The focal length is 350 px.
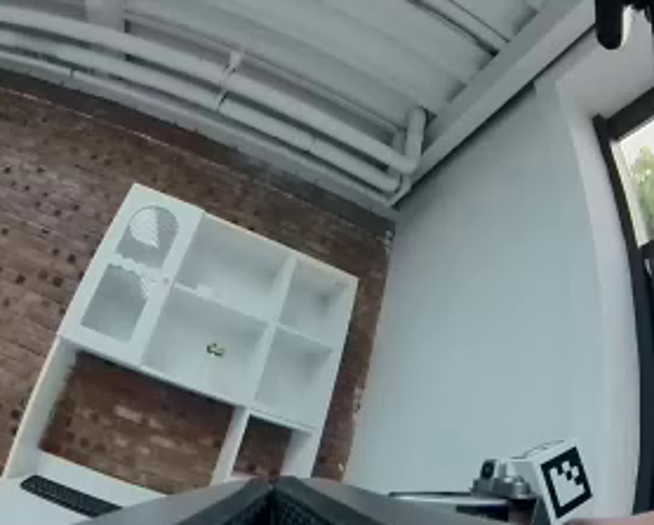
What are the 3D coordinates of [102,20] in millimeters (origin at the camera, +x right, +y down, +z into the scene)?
(-1126, -1341, 1520)

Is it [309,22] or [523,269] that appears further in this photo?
[309,22]

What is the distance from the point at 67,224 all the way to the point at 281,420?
50.89 inches

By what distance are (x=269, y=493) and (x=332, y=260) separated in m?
1.83

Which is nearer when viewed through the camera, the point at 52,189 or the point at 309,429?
the point at 309,429

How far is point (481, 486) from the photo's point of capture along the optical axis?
287mm

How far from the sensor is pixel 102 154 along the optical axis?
62.56 inches

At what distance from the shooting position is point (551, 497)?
0.768 feet

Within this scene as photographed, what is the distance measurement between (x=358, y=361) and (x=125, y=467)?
118.9 centimetres

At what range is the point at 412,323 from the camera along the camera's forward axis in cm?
164.4

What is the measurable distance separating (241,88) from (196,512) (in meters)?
1.74

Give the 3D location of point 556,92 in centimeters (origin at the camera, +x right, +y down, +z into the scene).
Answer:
(92.6, -69.3, 130.7)

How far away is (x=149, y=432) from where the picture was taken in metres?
1.22

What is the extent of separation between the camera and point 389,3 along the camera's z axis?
150.0cm

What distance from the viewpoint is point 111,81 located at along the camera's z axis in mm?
1591

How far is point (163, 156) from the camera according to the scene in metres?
1.73

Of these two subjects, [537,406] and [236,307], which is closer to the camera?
[537,406]

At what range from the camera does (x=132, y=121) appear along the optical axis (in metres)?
1.74

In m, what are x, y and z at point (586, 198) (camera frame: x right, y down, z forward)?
(0.817, -0.216, 1.033)

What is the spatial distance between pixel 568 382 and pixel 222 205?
1608mm

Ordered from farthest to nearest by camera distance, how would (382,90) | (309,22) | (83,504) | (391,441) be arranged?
1. (382,90)
2. (309,22)
3. (391,441)
4. (83,504)

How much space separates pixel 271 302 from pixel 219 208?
2.087 ft

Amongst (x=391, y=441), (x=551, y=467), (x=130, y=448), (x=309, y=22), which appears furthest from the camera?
(x=309, y=22)
